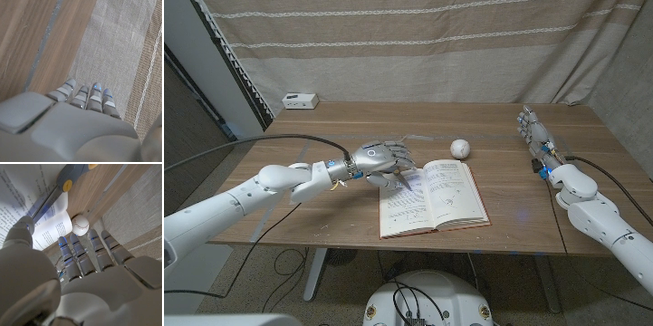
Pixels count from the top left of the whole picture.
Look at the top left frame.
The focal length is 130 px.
**Question:** Say the depth of the spot at pixel (7,68).
**Answer:** 211 millimetres.

**Question:** The spot at pixel (17,87) is it farther from camera than the spot at pixel (130,91)?
**Answer:** No.

**Question:** I want to know how far the spot at pixel (17,87) is from the spot at pixel (27,40).
**Answer:** 77 millimetres.

